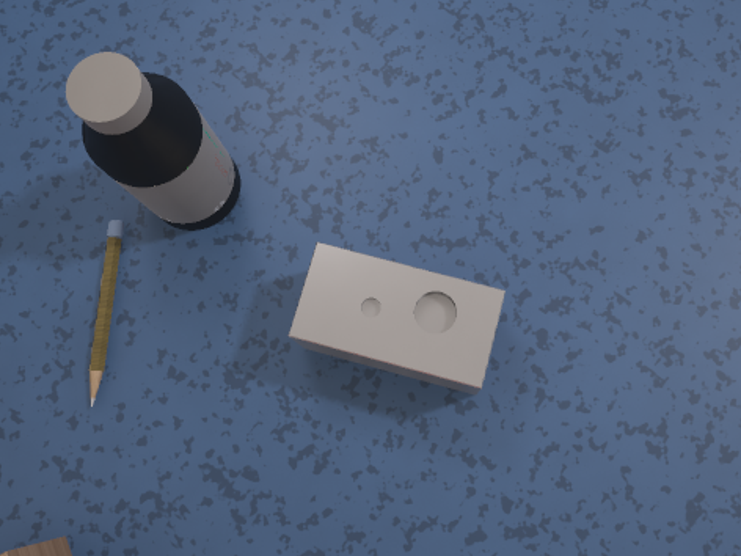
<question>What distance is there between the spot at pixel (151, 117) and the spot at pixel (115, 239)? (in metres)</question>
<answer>0.118</answer>
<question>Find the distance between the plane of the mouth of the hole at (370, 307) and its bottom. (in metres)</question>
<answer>0.004</answer>
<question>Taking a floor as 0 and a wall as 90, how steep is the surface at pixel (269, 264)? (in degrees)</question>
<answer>0</answer>
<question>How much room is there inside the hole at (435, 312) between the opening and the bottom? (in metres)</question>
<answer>0.007</answer>
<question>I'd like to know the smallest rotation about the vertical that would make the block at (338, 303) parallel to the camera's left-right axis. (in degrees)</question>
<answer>16</answer>
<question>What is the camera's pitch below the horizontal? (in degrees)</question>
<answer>78</answer>
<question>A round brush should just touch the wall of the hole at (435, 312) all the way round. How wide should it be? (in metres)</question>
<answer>0.020</answer>
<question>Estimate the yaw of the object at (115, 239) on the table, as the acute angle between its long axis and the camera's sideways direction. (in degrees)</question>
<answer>87</answer>
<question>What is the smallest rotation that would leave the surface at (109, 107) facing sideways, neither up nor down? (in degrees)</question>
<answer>90</answer>
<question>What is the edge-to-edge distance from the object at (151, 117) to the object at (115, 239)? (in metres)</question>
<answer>0.017</answer>
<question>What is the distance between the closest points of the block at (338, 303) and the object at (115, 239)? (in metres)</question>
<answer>0.101</answer>
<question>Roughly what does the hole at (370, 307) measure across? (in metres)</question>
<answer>0.009</answer>
